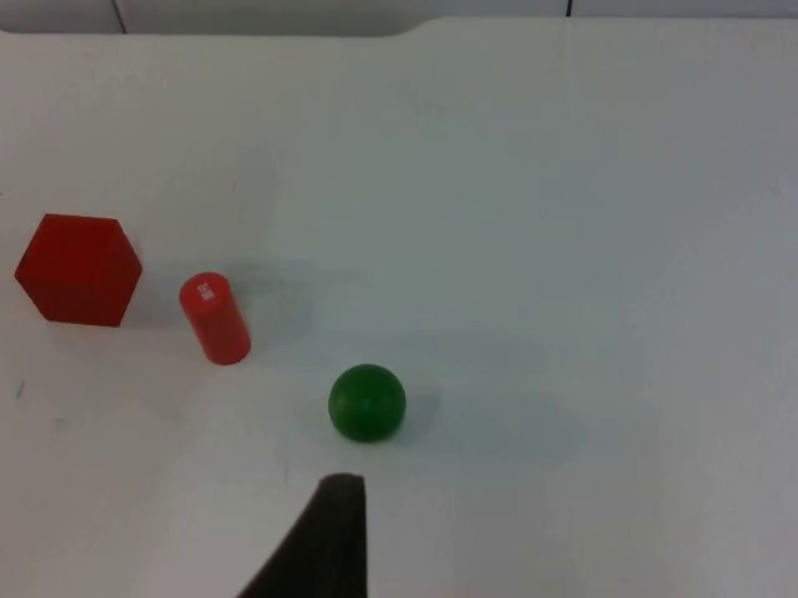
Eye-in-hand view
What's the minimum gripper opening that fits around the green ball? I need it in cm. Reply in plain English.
The green ball is approximately 4.3 centimeters in width.

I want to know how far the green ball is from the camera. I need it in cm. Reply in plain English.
Measured from the camera, the green ball is 41.0 centimeters away.

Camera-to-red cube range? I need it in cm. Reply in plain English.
The picture puts the red cube at a depth of 45.3 centimeters.

